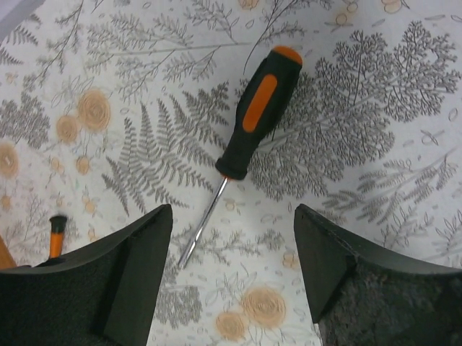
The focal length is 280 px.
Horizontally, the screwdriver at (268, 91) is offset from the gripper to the right.
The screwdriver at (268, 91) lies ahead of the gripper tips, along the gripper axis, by 7.6 cm.
